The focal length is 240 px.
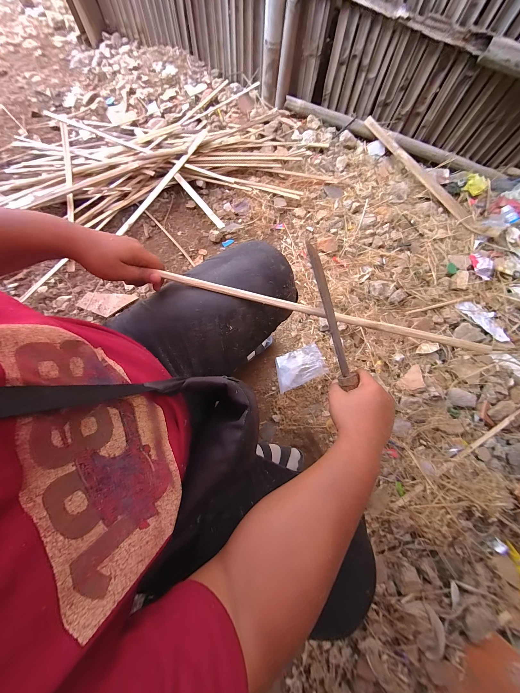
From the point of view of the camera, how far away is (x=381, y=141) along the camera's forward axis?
1036 millimetres

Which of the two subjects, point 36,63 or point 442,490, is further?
point 36,63

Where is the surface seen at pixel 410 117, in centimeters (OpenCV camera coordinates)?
(62.3, -94.7, 99.2)

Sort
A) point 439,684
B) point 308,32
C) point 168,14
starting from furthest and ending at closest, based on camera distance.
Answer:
point 168,14
point 308,32
point 439,684

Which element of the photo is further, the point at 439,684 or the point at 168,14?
the point at 168,14

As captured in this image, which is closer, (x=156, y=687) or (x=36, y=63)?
(x=156, y=687)

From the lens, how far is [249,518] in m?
0.28

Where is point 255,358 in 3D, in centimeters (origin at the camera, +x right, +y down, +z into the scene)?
(-1.6, 4.0, 81.7)

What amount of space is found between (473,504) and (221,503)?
0.71 m

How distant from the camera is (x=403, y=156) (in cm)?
102.7

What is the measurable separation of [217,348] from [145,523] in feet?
0.82

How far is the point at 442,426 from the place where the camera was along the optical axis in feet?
2.33

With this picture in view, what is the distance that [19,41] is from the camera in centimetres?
120.9

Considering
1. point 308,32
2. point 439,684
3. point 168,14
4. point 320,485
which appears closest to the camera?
point 320,485

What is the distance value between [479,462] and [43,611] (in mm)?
922

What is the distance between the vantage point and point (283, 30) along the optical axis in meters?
0.91

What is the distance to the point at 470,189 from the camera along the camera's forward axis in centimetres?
99.5

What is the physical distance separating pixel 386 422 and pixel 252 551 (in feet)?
0.74

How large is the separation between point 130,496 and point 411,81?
1.50 metres

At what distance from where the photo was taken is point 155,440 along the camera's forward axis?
0.27 meters

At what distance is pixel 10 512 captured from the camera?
0.15 meters

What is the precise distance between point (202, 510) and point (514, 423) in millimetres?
959

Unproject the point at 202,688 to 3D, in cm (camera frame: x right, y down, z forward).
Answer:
(-4.1, 24.5, 17.2)
